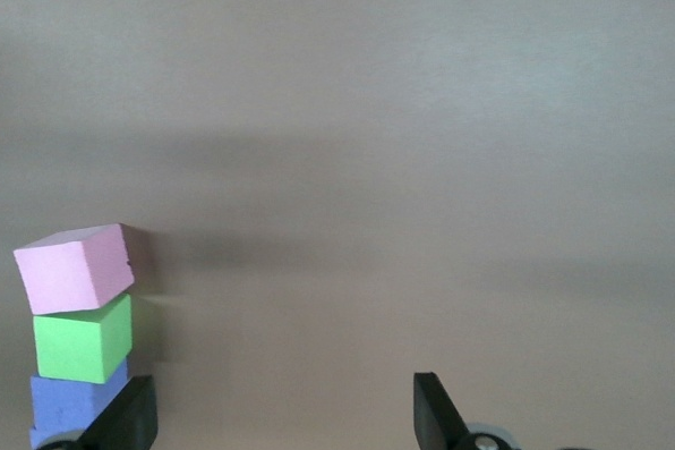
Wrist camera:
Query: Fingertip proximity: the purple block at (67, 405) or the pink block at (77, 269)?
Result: pink block
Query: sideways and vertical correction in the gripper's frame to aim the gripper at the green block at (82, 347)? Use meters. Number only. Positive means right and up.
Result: (-0.19, -0.08)
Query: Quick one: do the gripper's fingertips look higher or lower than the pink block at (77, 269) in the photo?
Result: lower
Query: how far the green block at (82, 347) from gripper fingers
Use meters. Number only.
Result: 0.29
